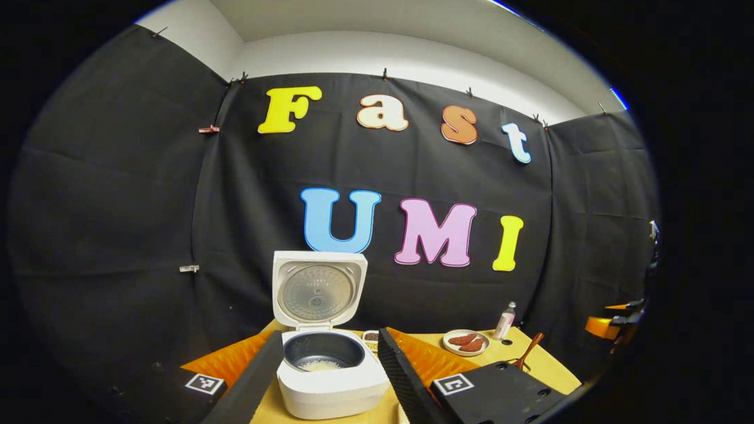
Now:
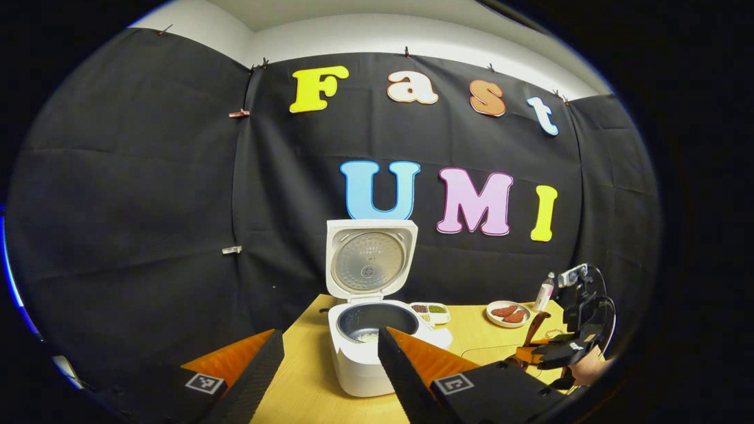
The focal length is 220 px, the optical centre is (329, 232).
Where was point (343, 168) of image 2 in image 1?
[303, 194]
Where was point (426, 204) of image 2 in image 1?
[384, 235]
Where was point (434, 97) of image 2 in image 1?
[404, 124]
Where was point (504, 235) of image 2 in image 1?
[464, 266]
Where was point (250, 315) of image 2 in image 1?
[206, 334]
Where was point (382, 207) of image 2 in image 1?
[339, 236]
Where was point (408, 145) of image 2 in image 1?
[371, 173]
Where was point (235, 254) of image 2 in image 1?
[192, 273]
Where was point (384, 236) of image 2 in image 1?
[332, 269]
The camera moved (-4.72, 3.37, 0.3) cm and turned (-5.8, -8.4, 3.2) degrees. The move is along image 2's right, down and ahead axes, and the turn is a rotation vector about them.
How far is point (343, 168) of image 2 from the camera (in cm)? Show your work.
Same point in image 1: (303, 194)
Lens distortion: too large to triangulate
Depth ≈ 88.2 cm
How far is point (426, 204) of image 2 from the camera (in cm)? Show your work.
Same point in image 1: (384, 235)
Lens distortion: too large to triangulate
Depth ≈ 83.2 cm
